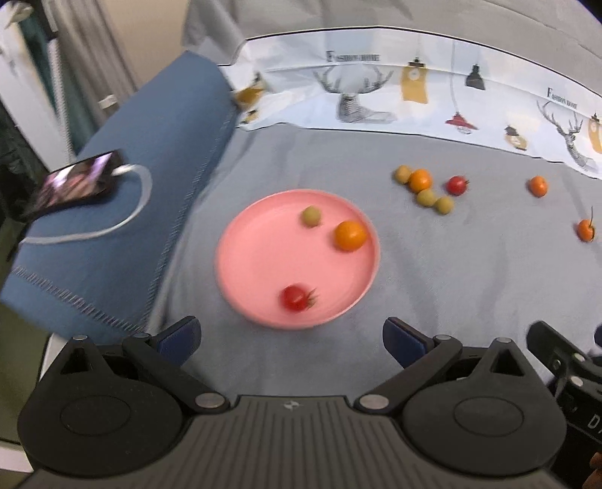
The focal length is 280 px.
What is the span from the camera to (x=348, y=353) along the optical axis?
0.296 meters

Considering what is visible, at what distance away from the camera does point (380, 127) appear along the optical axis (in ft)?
1.649

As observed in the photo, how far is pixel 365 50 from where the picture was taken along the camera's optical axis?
0.483 metres

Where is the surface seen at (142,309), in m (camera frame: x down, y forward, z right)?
(0.068, 0.292, -0.179)

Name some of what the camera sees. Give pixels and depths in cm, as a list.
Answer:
- pink plate [260,256]: 37.1 cm
- grey cloth [433,271]: 33.2 cm

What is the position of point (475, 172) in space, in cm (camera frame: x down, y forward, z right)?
(-14.4, 41.5, 32.8)

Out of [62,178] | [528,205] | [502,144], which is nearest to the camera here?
[62,178]

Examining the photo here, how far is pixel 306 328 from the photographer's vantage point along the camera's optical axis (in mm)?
315

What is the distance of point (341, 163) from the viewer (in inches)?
18.12

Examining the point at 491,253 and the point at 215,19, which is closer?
the point at 491,253

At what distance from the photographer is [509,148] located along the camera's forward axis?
435 millimetres

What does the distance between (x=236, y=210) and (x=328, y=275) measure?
0.173 metres

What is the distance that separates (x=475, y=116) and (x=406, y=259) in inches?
17.42

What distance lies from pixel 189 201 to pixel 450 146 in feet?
1.596

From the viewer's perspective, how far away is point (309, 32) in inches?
18.85

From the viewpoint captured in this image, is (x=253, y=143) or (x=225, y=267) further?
(x=253, y=143)

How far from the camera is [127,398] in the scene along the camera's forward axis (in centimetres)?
5.3

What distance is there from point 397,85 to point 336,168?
310mm
